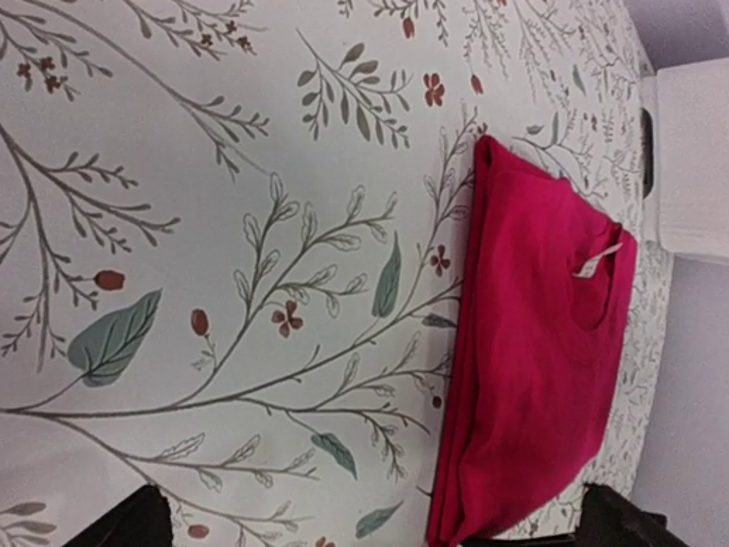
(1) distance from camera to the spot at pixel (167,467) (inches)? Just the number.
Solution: 5.2
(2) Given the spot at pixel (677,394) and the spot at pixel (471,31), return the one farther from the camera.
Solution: spot at pixel (677,394)
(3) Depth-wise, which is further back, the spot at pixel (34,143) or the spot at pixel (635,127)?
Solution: spot at pixel (635,127)
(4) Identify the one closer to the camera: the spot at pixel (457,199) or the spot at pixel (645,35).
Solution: spot at pixel (457,199)
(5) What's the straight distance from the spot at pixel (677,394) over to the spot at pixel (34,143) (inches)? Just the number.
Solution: 36.3
